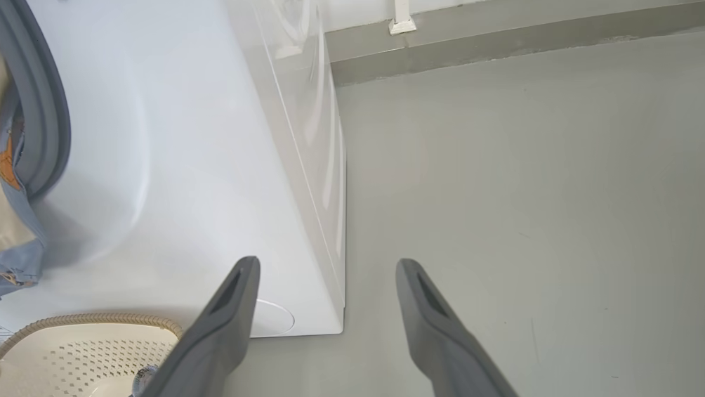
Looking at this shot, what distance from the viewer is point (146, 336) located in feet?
1.262

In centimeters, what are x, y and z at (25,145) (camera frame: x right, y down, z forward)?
(-25.8, -4.3, 24.4)

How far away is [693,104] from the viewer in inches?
27.14

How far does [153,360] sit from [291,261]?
0.893ft

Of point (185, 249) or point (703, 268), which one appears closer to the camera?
point (185, 249)

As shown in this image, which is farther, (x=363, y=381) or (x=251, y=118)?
(x=363, y=381)

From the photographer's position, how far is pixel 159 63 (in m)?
0.190

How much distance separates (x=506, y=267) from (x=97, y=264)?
508 mm

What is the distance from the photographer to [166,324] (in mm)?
353

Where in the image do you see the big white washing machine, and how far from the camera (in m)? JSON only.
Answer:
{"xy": [182, 133], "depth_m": 0.222}

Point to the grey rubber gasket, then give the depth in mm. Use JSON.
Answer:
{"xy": [47, 98], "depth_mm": 218}

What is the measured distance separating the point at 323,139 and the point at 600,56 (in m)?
0.806

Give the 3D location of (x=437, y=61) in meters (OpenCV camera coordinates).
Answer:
(0.221, -0.358, 0.946)

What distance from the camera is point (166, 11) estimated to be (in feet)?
0.561

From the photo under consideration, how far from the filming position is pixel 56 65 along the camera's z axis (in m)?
0.207

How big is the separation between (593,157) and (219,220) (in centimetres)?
63.5

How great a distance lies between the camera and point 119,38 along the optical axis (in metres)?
0.185

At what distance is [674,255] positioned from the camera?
1.559 feet

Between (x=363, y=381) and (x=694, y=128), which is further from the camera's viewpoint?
(x=694, y=128)
